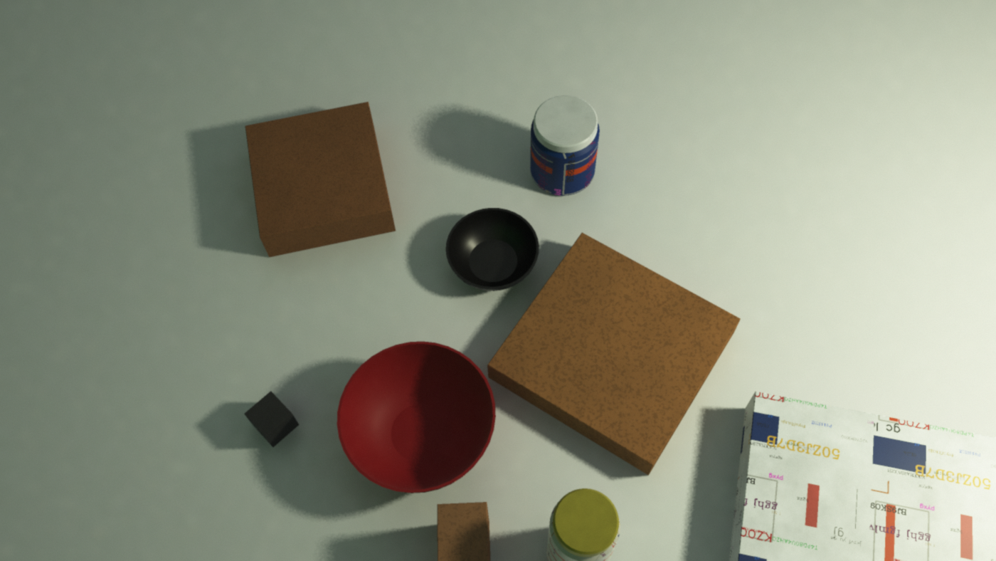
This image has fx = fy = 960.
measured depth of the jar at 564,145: 1.131 m
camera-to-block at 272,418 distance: 1.055 m
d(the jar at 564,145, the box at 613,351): 0.249 m
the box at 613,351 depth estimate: 1.082 m
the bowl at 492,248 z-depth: 1.187 m
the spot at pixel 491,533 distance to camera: 1.030 m
